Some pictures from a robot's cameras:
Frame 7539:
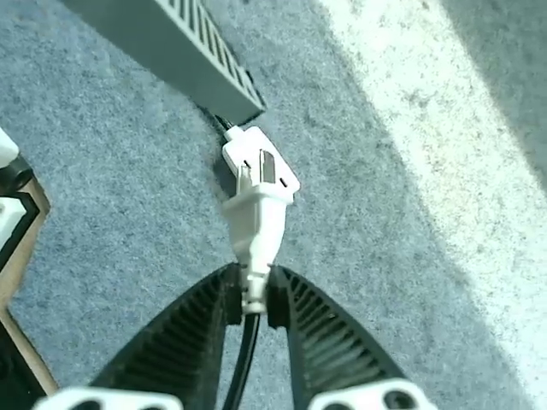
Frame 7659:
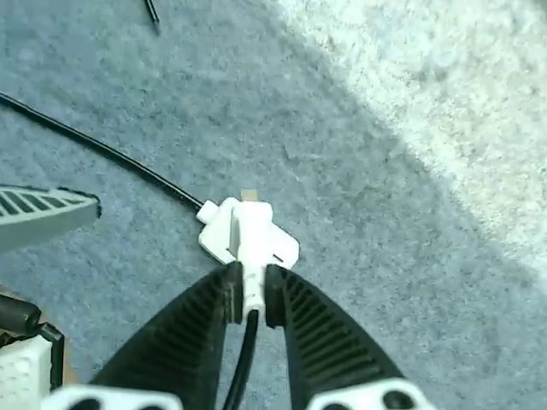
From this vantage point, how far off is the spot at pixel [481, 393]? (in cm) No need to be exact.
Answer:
About 25 centimetres.
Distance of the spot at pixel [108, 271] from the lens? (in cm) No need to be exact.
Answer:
About 22 centimetres.
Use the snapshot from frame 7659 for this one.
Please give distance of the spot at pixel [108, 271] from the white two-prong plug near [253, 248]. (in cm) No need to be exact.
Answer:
About 13 centimetres.
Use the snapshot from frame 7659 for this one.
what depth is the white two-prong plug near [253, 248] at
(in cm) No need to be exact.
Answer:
About 13 centimetres.
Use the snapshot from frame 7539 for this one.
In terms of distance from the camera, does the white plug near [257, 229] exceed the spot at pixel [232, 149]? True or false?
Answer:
False.
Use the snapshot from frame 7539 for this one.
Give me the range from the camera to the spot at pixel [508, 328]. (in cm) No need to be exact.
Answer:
About 28 centimetres.
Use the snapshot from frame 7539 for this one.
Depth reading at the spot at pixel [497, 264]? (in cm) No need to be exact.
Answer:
About 28 centimetres.
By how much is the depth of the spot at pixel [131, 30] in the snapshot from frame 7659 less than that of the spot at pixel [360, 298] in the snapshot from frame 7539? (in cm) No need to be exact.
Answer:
8 centimetres.
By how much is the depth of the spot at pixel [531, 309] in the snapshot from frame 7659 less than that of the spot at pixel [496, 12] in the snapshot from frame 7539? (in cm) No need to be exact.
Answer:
6 centimetres.
